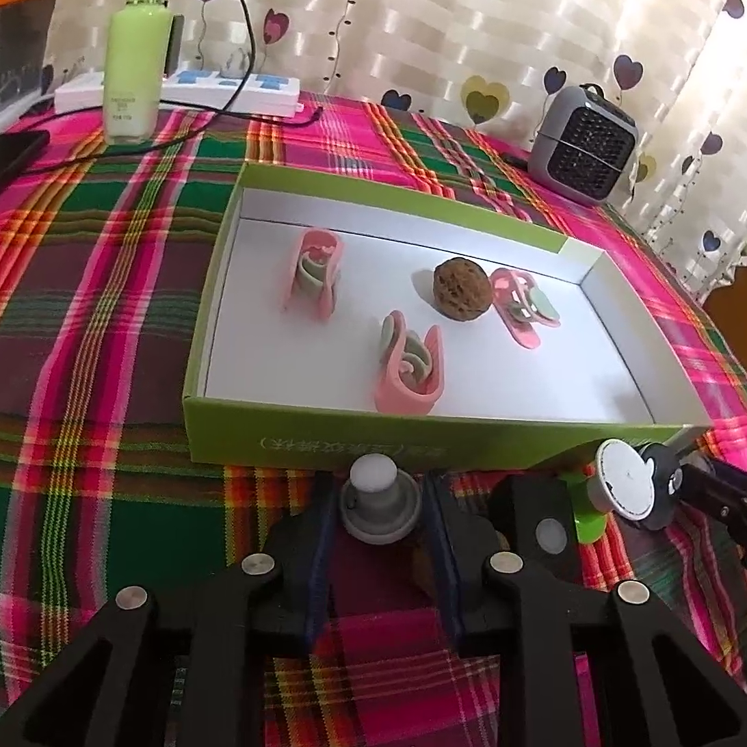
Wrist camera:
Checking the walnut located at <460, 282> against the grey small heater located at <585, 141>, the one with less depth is the walnut.
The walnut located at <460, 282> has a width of 2.8 cm.
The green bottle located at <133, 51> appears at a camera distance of 18.6 cm.
